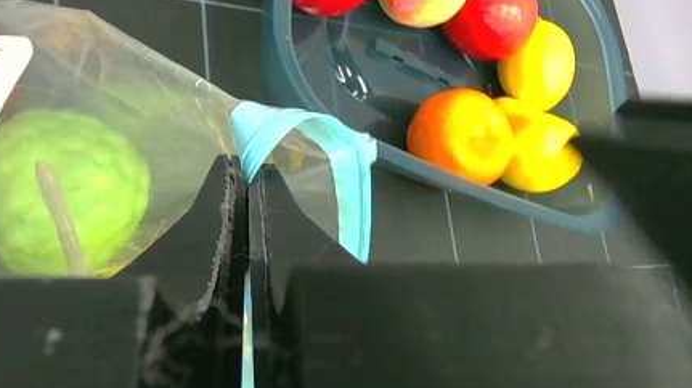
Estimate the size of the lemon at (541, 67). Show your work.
Physical span ≈ 7.1 cm
Opposite edges: (514, 97), (569, 39)
Apparent span = √((569 - 514)² + (97 - 39)²) = 80 px
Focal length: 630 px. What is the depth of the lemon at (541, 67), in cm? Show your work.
Distance = focal length × physical span / apparent span = 630 × 7.1 / 80 = 55.9 cm
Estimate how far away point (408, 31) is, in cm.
55.0
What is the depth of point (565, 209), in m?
0.51
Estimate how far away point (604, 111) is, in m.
0.57
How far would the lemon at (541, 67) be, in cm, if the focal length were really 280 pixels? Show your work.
Distance = focal length × physical span / apparent span = 280 × 7.1 / 80 = 24.9 cm
